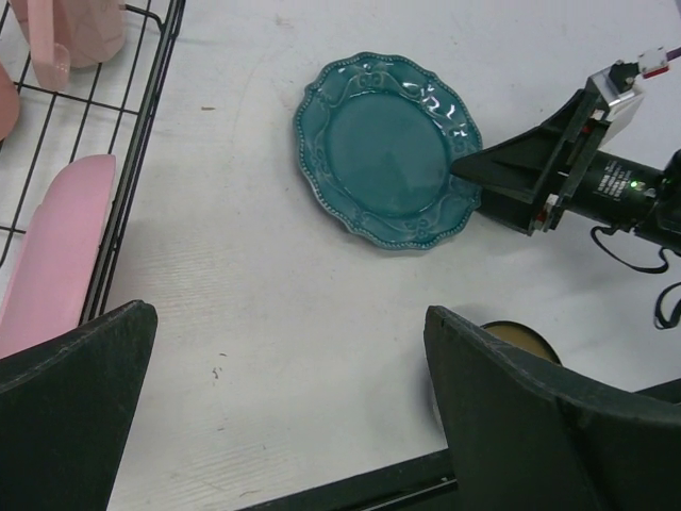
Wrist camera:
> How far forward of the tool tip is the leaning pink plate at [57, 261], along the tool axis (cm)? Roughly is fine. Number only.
4
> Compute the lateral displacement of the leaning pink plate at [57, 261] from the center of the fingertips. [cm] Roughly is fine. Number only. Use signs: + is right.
-10
